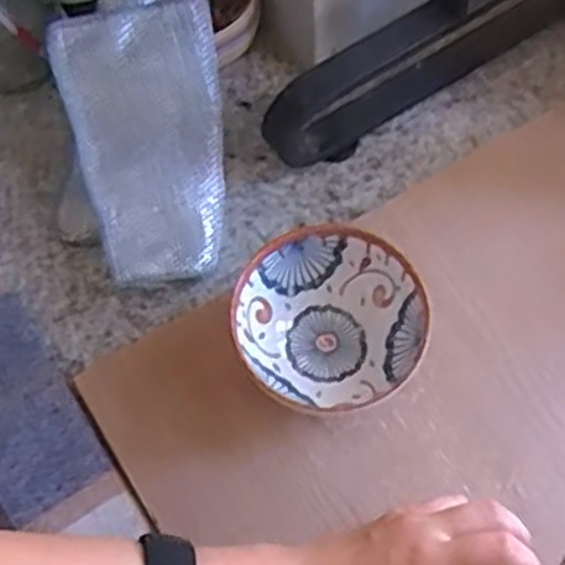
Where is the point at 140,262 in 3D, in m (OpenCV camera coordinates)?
(-0.089, -0.012, 0.535)

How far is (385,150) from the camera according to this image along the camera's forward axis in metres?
0.60

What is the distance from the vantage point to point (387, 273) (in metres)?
0.50

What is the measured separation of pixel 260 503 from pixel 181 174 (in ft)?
0.70

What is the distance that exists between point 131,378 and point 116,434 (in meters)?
0.04

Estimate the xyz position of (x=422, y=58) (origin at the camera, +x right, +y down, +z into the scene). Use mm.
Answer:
(101, -161, 610)

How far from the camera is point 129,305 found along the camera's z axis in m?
0.55

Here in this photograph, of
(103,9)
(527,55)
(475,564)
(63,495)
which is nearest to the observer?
(475,564)

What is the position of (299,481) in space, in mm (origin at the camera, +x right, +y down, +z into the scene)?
(10, 117, 490)

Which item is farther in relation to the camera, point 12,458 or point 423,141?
point 423,141

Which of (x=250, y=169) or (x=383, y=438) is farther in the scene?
(x=250, y=169)

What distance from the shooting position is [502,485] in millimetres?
481

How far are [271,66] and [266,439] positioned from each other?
0.28 metres

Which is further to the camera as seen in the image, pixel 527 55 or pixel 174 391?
pixel 527 55

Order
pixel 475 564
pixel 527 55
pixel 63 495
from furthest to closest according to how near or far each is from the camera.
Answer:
pixel 527 55
pixel 63 495
pixel 475 564

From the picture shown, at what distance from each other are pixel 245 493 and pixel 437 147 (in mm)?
276

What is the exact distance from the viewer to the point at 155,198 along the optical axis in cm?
54.5

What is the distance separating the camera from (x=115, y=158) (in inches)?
21.65

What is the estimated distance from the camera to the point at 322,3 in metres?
0.57

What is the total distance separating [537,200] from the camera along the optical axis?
56.9cm

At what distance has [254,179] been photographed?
1.935 feet

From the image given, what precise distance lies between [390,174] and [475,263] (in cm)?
9.0

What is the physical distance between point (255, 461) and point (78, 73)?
0.27m
